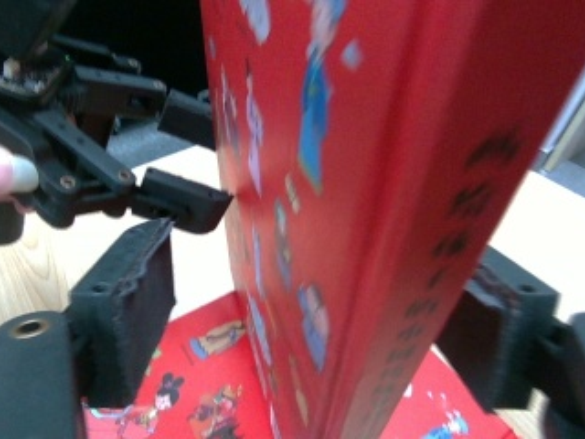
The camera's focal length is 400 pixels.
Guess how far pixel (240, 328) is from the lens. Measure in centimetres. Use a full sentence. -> Along the camera's viewing axis, pixel (240, 328) is 26.4 centimetres out.
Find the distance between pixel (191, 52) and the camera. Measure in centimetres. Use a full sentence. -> Seen from the camera, pixel (191, 52) lies at a depth of 144.8 centimetres.
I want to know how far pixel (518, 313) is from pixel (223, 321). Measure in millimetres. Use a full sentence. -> The actual distance between pixel (518, 313) and pixel (223, 321) is close to 223 millimetres.
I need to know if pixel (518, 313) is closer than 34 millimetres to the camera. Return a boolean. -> False
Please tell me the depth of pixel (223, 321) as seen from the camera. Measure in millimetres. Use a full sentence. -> Pixel (223, 321) sits 267 millimetres from the camera.
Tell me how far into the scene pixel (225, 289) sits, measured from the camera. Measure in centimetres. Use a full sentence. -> The z-distance from the camera to pixel (225, 289) is 31.2 centimetres.
